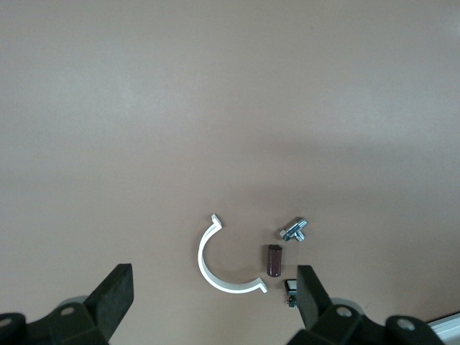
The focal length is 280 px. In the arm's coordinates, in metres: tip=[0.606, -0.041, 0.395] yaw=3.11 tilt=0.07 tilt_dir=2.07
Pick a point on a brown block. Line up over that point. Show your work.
Brown block: at (274, 260)
Where the gripper would land: (219, 176)
Error right in the picture ≈ 0.109 m
Error up in the picture ≈ -0.176 m
Picture right, in the arm's axes = (cos(yaw), sin(yaw)) = (cos(3.11), sin(3.11)) = (-1.000, 0.032)
Picture up, in the arm's axes = (-sin(yaw), cos(yaw)) = (-0.032, -1.000)
Move = error right · picture right + error up · picture up = 0.109 · (-1.000, 0.032) + (-0.176) · (-0.032, -1.000) = (-0.103, 0.179) m
Goal = tip + move = (0.606, -0.041) + (-0.103, 0.179) = (0.503, 0.138) m
Distance to move = √((-0.103)² + 0.179²) = 0.207 m
Lined up already (within 0.02 m)? 0.207 ≥ 0.02, so no
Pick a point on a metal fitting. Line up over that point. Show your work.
Metal fitting: at (294, 230)
Where the gripper would land: (219, 176)
Error right in the picture ≈ 0.150 m
Error up in the picture ≈ -0.112 m
Picture right, in the arm's axes = (cos(yaw), sin(yaw)) = (cos(3.11), sin(3.11)) = (-1.000, 0.032)
Picture up, in the arm's axes = (-sin(yaw), cos(yaw)) = (-0.032, -1.000)
Move = error right · picture right + error up · picture up = 0.150 · (-1.000, 0.032) + (-0.112) · (-0.032, -1.000) = (-0.146, 0.117) m
Goal = tip + move = (0.606, -0.041) + (-0.146, 0.117) = (0.460, 0.076) m
Distance to move = √((-0.146)² + 0.117²) = 0.187 m
Lined up already (within 0.02 m)? 0.187 ≥ 0.02, so no
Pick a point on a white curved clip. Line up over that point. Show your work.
White curved clip: at (205, 271)
Where the gripper would land: (219, 176)
Error right in the picture ≈ -0.033 m
Error up in the picture ≈ -0.197 m
Picture right, in the arm's axes = (cos(yaw), sin(yaw)) = (cos(3.11), sin(3.11)) = (-1.000, 0.032)
Picture up, in the arm's axes = (-sin(yaw), cos(yaw)) = (-0.032, -1.000)
Move = error right · picture right + error up · picture up = -0.033 · (-1.000, 0.032) + (-0.197) · (-0.032, -1.000) = (0.039, 0.196) m
Goal = tip + move = (0.606, -0.041) + (0.039, 0.196) = (0.645, 0.155) m
Distance to move = √(0.039² + 0.196²) = 0.200 m
Lined up already (within 0.02 m)? 0.200 ≥ 0.02, so no
